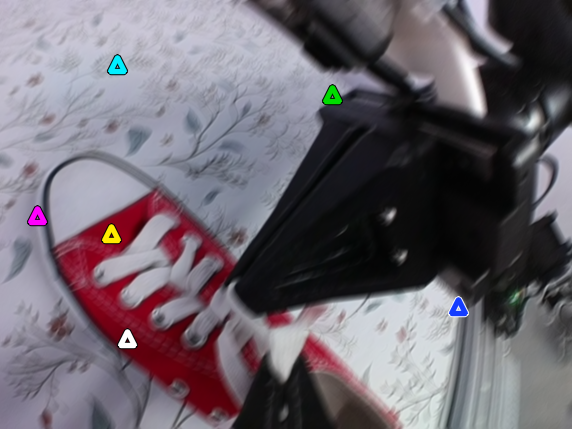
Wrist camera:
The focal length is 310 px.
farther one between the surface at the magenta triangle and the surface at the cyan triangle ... surface at the cyan triangle
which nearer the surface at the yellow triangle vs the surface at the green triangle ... surface at the yellow triangle
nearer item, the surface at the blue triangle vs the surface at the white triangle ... surface at the white triangle
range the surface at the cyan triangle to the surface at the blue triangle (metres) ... 0.472
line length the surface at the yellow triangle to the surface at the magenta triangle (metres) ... 0.042
